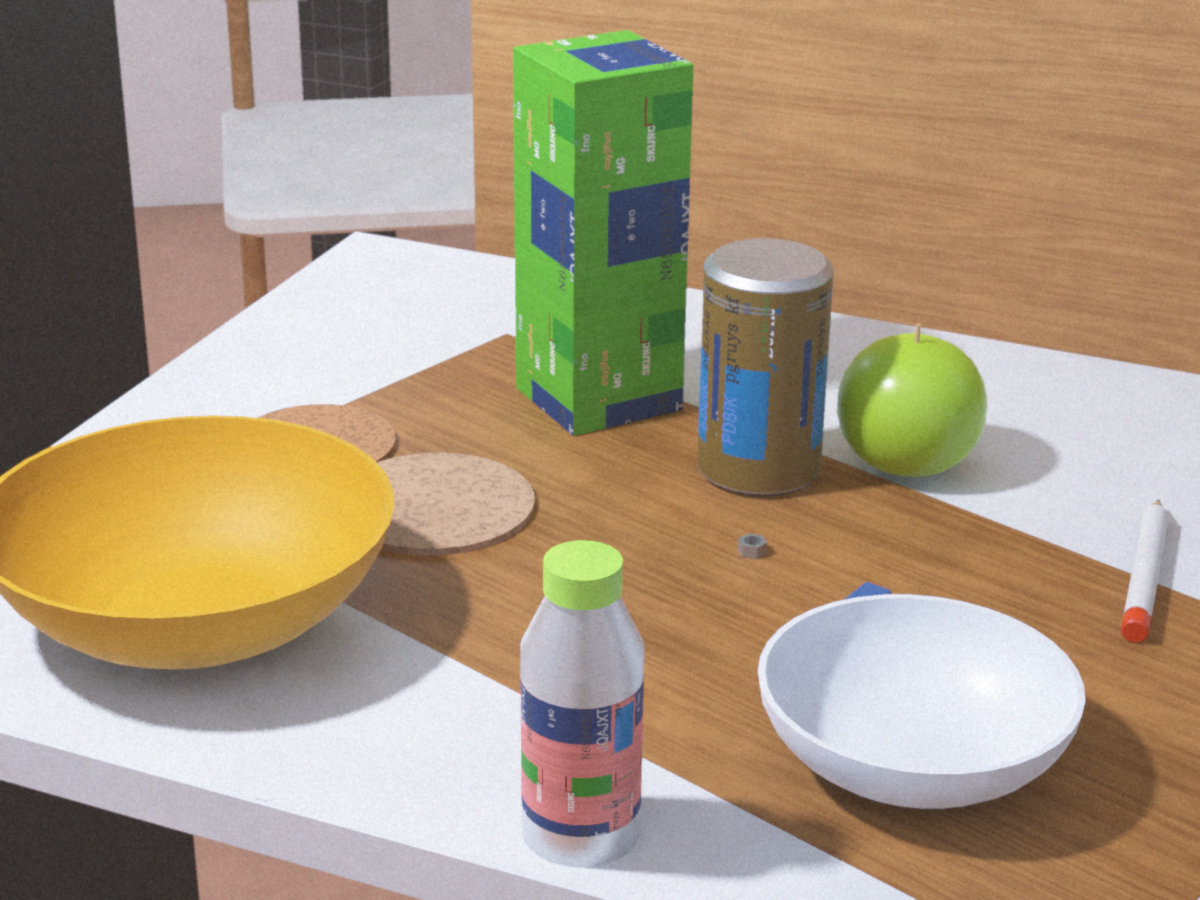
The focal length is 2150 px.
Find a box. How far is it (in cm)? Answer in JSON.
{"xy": [601, 227], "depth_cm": 113.5}
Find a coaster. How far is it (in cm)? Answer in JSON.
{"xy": [453, 503], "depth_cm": 110.6}
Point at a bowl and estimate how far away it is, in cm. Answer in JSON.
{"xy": [189, 537], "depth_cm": 106.0}
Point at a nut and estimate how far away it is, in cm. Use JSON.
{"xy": [752, 546], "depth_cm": 106.4}
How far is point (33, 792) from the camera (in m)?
1.553
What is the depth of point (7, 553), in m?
0.994
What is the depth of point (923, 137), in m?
1.490
